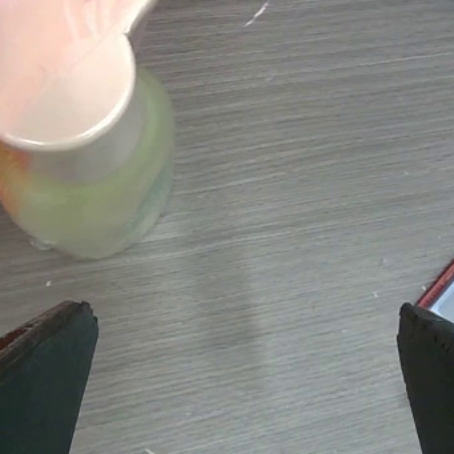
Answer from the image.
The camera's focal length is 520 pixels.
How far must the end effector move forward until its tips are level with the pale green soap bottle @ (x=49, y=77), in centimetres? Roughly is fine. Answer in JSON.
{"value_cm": 4}
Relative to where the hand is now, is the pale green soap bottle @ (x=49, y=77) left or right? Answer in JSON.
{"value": "left"}
